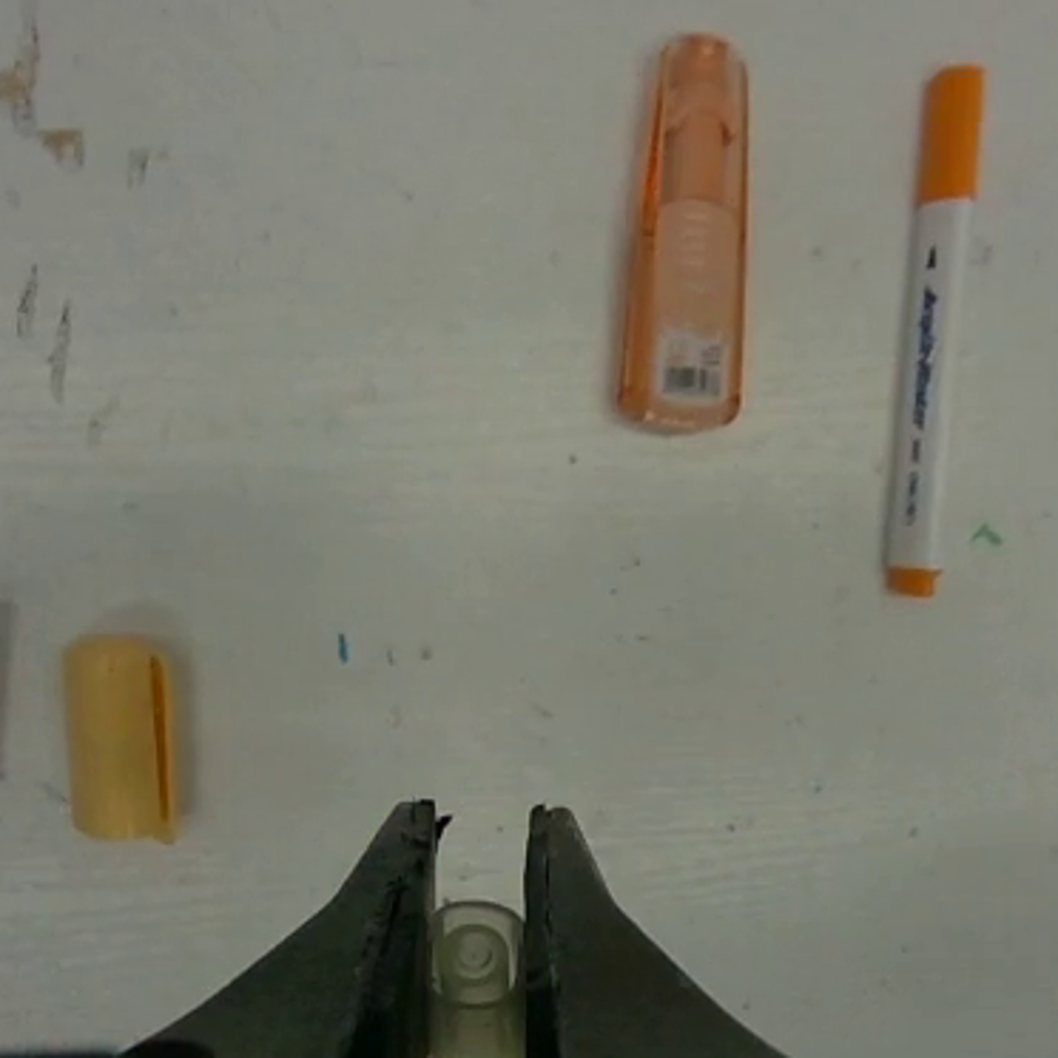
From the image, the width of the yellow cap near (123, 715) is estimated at 2.0 cm.
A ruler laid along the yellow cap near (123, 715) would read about 4.1 cm.
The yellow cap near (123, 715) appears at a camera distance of 22.3 cm.
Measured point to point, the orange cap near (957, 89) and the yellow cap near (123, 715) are 23.2 cm apart.
